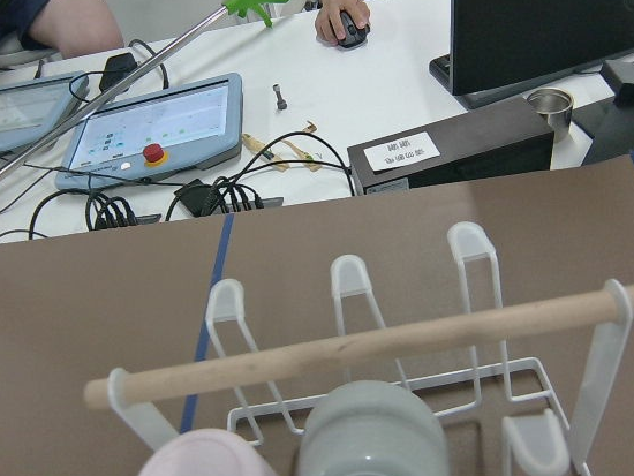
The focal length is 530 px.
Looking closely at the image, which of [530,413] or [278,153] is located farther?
[278,153]

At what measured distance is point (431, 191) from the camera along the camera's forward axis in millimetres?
528

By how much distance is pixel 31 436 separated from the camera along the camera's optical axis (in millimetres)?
437

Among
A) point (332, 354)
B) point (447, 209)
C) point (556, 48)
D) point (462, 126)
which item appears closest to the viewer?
point (332, 354)

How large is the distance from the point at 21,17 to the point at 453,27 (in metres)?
1.269

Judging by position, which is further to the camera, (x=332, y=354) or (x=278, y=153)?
(x=278, y=153)

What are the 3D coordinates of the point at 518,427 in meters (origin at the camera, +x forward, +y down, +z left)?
(0.247, 0.086, -0.092)

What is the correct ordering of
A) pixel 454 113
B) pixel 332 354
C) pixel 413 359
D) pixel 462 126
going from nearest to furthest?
pixel 332 354
pixel 413 359
pixel 462 126
pixel 454 113

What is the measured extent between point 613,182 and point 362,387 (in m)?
0.353

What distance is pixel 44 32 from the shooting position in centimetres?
132.4

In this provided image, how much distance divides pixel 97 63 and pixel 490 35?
908 mm

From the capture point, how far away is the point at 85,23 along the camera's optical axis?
1258mm

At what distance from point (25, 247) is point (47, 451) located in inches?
10.44

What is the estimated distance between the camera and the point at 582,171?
19.83 inches

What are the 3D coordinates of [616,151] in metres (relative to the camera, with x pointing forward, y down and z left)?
(0.601, -0.098, -0.337)

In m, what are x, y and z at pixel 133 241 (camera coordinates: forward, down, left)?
(0.573, 0.004, 0.198)

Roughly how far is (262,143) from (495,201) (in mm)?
394

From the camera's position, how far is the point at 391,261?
481 mm

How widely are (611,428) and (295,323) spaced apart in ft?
0.790

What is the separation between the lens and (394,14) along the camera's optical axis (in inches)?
39.92

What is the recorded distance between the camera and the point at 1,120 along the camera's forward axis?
100.0 centimetres

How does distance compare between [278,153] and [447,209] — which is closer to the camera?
[447,209]

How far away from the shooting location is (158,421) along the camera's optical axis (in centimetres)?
26.4
